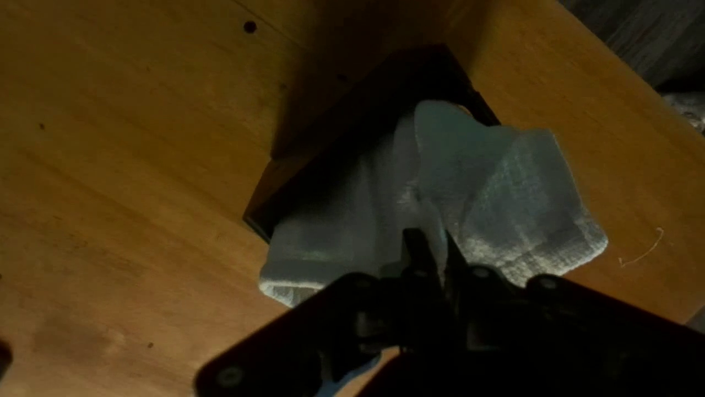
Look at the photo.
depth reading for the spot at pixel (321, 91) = 32 cm
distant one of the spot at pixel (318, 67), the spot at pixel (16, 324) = the spot at pixel (16, 324)
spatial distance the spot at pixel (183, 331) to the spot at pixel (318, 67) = 27 cm
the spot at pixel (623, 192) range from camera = 37 cm
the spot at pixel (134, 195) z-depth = 34 cm
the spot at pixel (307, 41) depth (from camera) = 31 cm
